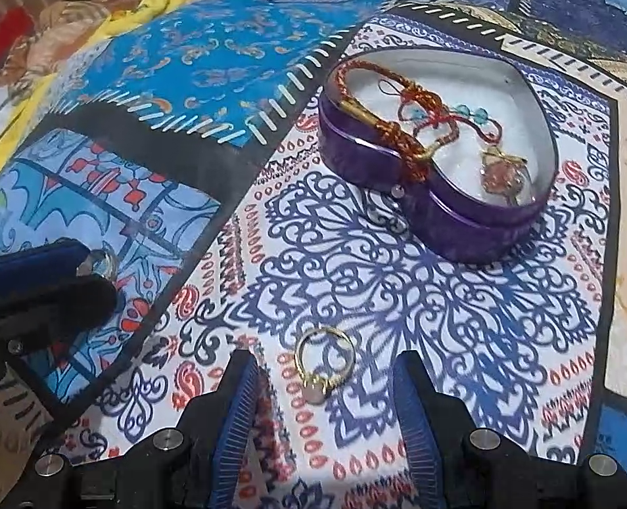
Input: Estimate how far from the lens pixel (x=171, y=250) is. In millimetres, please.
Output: Around 169 millimetres.
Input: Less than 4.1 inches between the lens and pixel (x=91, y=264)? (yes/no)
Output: No
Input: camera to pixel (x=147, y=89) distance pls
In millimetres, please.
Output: 221 millimetres or so.
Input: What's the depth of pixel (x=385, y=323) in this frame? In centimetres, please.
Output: It's roughly 13.3 centimetres from the lens.
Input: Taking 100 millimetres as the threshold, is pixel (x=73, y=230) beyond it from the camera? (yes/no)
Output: Yes
